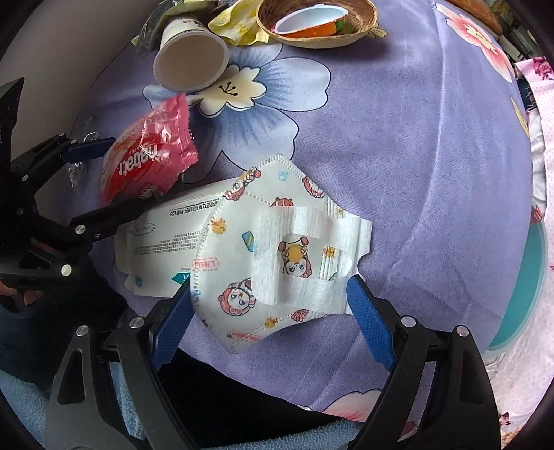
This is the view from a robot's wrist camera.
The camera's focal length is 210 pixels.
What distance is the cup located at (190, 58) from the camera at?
Roughly 114 millimeters

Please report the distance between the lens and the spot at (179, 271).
Roughly 121 millimeters

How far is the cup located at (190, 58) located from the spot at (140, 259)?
Roughly 154 millimeters

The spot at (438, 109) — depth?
Roughly 115 millimeters

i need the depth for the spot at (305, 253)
Roughly 113 millimeters

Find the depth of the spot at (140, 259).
Roughly 130 millimeters

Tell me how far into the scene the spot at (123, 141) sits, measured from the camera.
Roughly 123 millimeters

